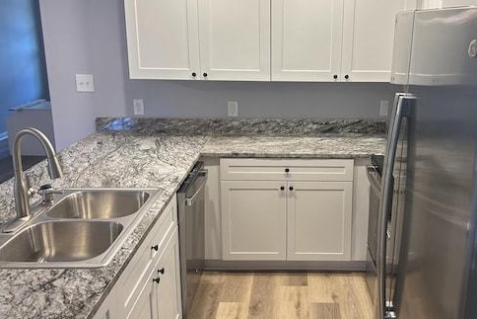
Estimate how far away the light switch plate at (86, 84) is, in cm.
316.0
